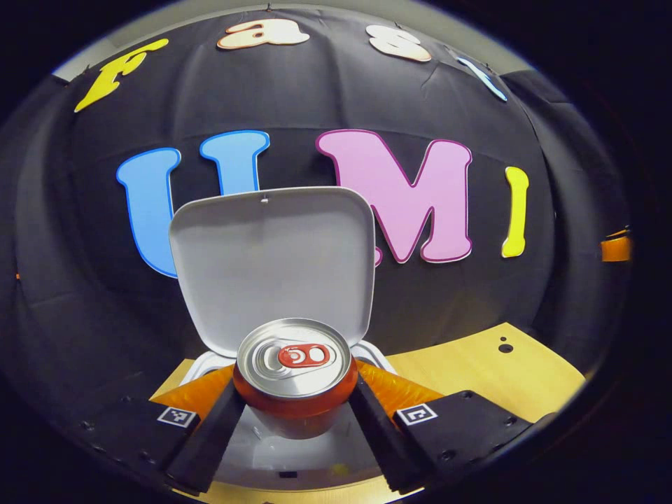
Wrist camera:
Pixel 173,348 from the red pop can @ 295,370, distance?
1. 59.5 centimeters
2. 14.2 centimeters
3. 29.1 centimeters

1. 59.5 centimeters

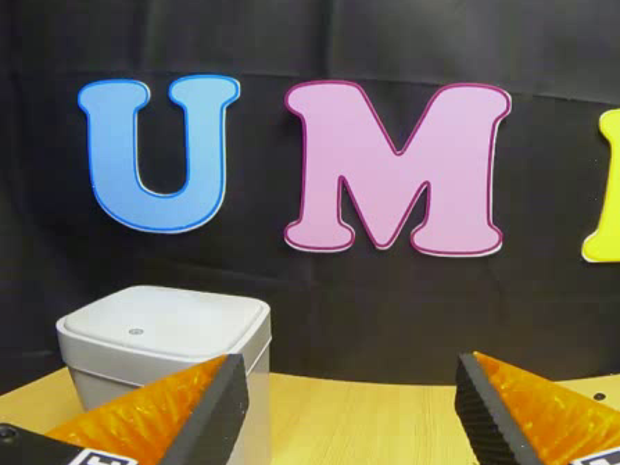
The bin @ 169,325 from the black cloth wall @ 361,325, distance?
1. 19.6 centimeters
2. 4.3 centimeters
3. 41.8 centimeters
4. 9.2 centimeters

3. 41.8 centimeters

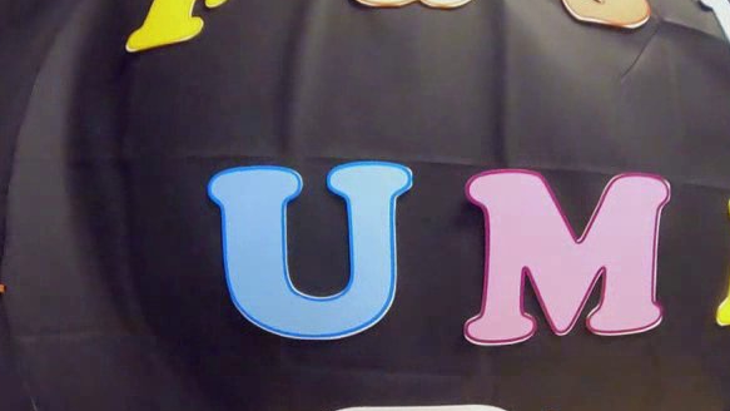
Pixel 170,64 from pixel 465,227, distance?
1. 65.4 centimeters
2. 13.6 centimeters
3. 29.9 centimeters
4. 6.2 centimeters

1. 65.4 centimeters

